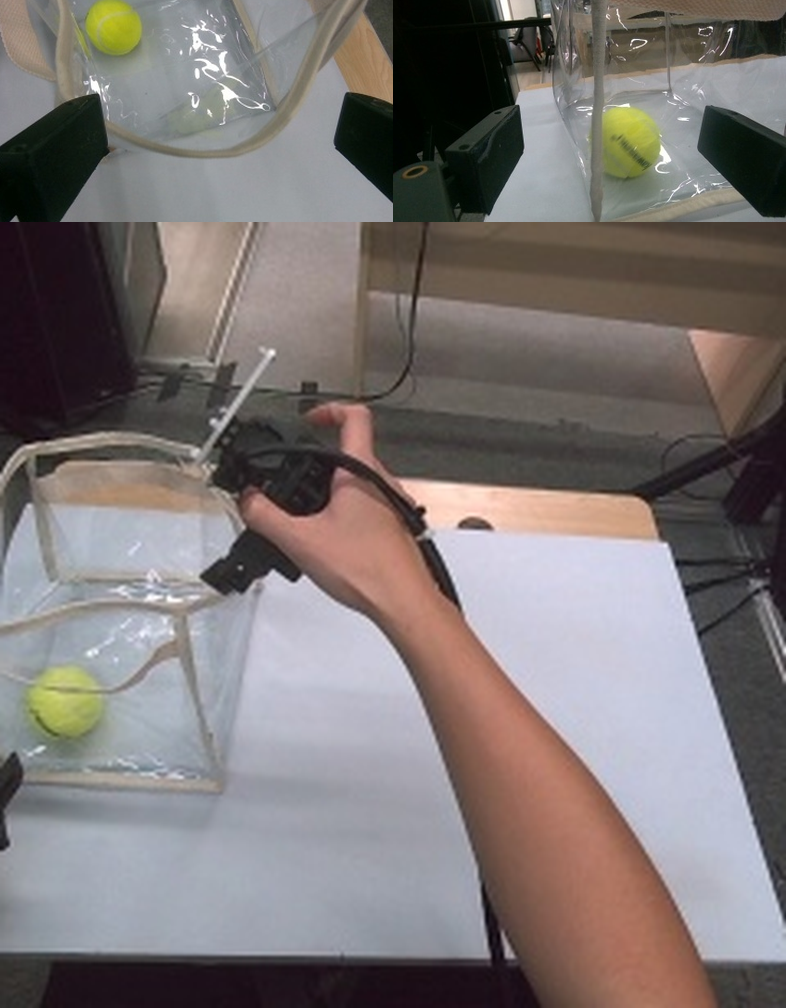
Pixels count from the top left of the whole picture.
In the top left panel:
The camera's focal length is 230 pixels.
Operator: In this picture, how far from the camera is the ball seen at <114, 26>? [inches] A rough figure will do.
Robot: 11 inches
Operator: The spot at <306, 100> — depth? [inches] A rough figure will do.
Robot: 13 inches
Operator: the depth at the spot at <0, 137>? [inches] A rough figure will do.
Robot: 12 inches
Operator: Which of the spot at <4, 21> and the spot at <157, 26> is at the front, depth-wise?
Robot: the spot at <4, 21>
